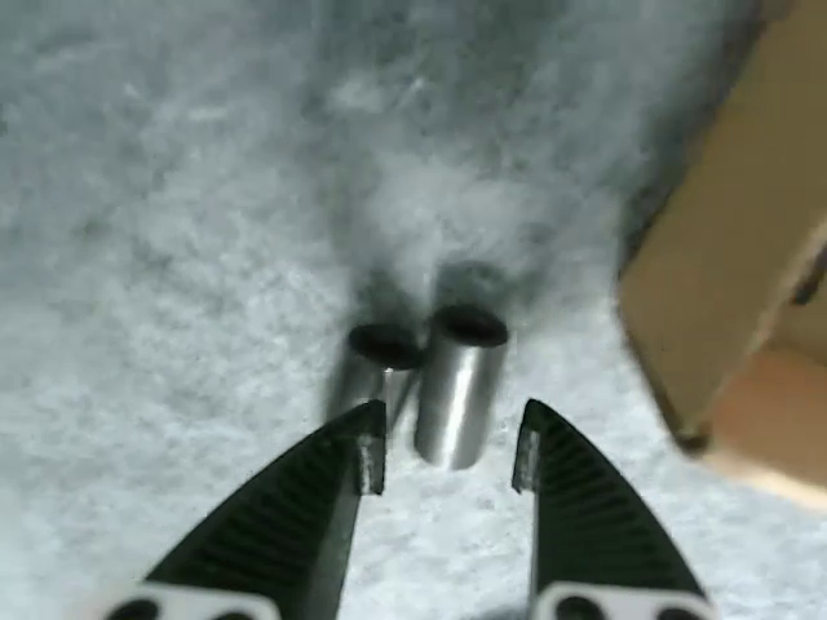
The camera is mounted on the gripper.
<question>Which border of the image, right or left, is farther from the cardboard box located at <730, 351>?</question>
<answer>Left.</answer>
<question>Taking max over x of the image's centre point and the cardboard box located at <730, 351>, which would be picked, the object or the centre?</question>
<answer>The object.</answer>
